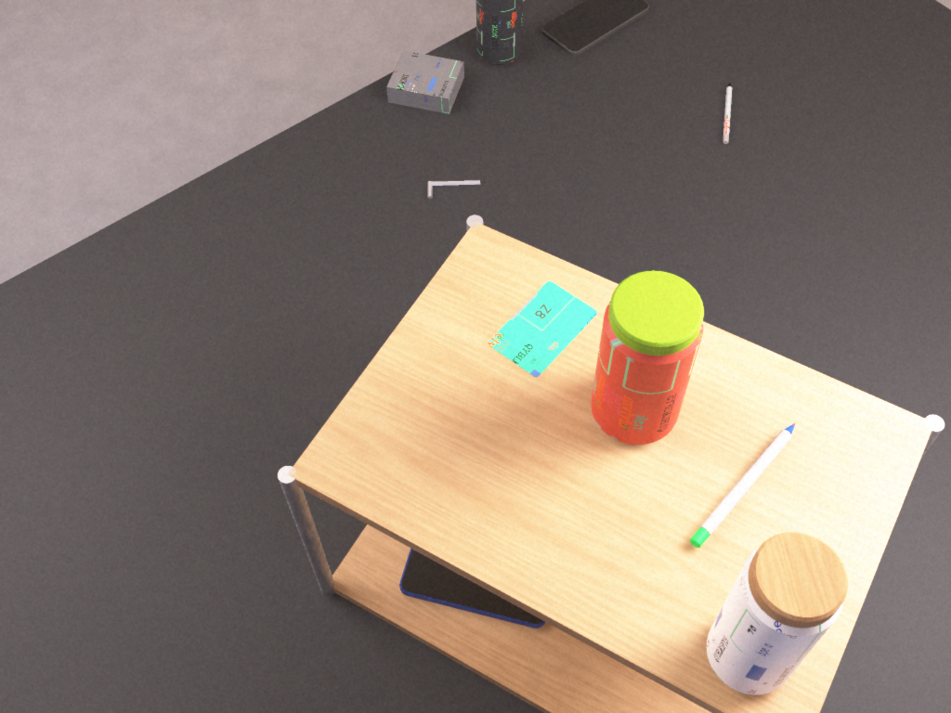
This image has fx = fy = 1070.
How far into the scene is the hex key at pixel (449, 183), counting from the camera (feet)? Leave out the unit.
4.3
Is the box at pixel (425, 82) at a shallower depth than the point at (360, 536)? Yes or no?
no
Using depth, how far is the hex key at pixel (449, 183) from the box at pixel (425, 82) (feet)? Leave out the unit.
0.5
